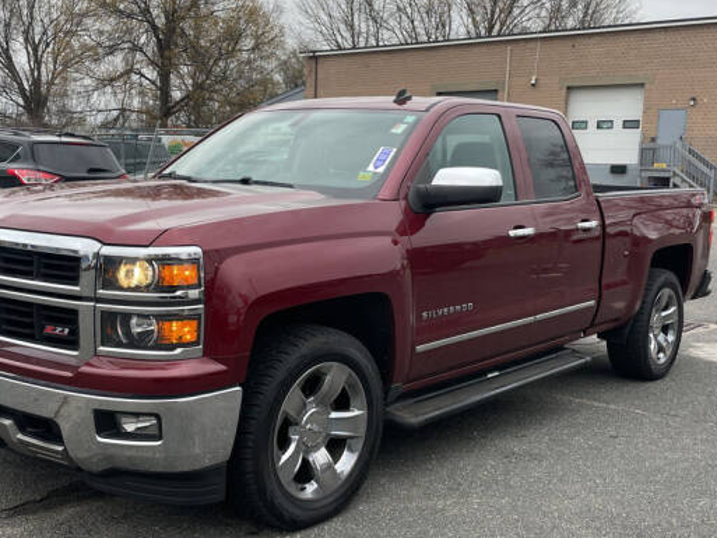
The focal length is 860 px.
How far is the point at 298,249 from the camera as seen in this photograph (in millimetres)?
3421

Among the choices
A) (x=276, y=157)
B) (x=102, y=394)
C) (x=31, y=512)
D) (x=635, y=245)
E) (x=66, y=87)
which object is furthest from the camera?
(x=66, y=87)

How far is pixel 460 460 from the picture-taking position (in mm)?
4469

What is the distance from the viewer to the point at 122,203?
350cm

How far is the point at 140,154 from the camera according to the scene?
25.3 meters

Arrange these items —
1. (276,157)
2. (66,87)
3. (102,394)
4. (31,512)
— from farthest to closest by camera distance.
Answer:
(66,87) > (276,157) > (31,512) > (102,394)

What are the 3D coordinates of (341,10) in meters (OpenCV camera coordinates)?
(-1.09, -16.52, 55.05)

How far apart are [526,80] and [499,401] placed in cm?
2833

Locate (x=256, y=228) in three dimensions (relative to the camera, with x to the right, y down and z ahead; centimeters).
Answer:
(-39, -16, 331)

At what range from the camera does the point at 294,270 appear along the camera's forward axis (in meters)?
3.37

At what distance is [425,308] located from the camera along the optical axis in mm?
4015

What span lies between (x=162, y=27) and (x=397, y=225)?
39906mm

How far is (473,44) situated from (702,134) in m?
9.25

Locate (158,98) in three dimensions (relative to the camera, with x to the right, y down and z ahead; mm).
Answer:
(-9741, -8312, 41558)

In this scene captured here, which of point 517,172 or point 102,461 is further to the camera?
point 517,172

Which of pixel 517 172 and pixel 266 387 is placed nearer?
pixel 266 387

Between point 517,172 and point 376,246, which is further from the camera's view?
point 517,172

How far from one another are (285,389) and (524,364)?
82.9 inches

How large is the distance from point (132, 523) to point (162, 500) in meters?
0.53

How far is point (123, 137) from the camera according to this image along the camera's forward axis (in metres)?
25.2

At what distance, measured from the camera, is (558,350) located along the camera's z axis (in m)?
5.42

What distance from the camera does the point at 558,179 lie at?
5.13 metres

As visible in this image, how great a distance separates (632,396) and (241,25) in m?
38.0
